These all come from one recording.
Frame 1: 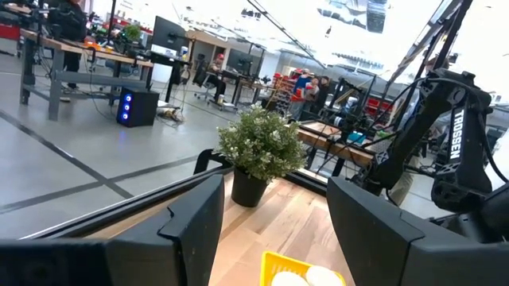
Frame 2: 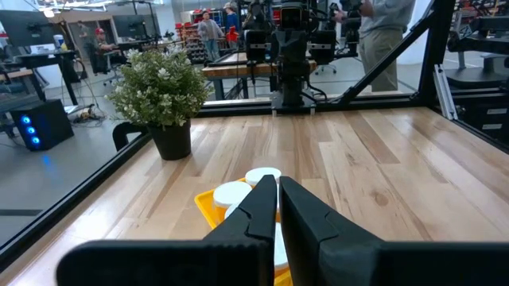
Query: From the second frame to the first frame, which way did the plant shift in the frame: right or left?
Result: right
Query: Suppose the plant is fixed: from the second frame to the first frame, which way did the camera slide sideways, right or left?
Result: left
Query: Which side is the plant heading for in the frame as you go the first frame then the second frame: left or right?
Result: left
